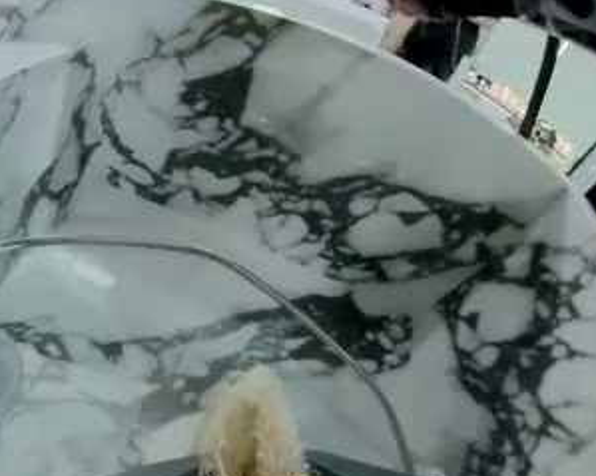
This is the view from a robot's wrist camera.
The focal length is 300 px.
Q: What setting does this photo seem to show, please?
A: It seems to show the inside of a glossy sink or basin with a curved rim.
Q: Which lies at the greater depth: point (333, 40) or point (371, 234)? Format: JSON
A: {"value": "point (371, 234)"}
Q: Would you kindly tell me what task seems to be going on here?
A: It looks like a sink is being cleaned with a pale, bristly scrubber.
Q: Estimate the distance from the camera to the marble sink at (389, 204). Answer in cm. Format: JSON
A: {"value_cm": 20.3}
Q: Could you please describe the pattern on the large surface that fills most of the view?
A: It is white with irregular black and dark grey veins, like marble.
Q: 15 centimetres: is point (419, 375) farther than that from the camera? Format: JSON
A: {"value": true}
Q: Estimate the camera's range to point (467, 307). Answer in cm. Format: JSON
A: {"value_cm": 19.7}
